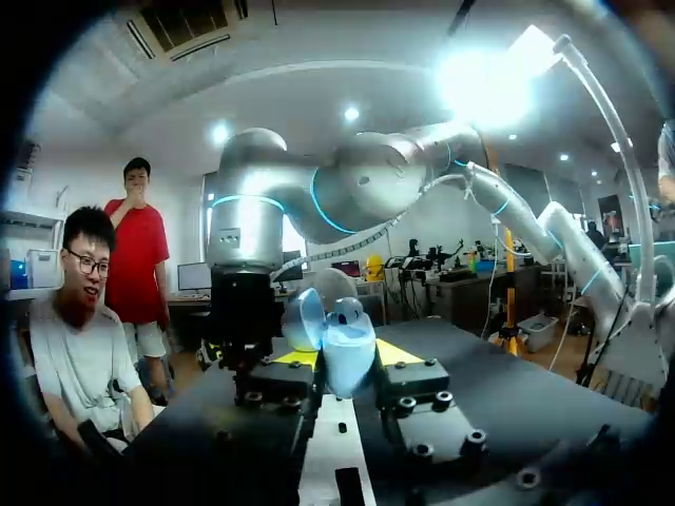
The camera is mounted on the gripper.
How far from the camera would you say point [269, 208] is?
That's 237 mm.
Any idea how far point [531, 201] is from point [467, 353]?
About 4014 mm apart.
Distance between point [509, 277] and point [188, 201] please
It's about 3677 mm.
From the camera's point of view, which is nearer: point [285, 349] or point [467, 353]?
Should be point [467, 353].
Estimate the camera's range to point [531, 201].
Depth: 2818 mm.
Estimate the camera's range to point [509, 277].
Close to 820 mm.
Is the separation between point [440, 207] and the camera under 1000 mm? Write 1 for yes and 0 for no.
0
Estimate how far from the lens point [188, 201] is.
Looks like 2585 mm.
